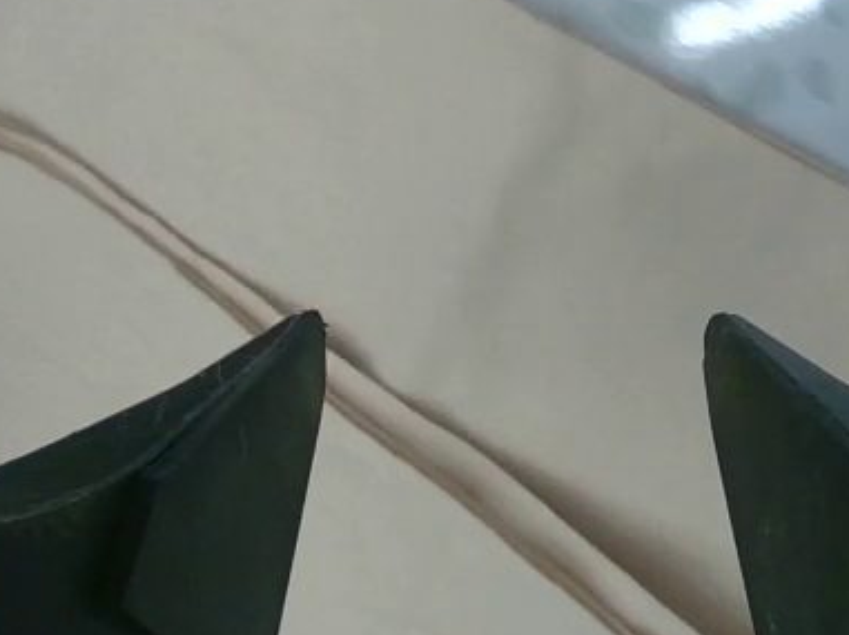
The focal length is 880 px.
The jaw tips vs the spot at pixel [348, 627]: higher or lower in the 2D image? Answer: higher
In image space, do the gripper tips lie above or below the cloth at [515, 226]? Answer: below
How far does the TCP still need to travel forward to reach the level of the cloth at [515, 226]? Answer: 122 mm
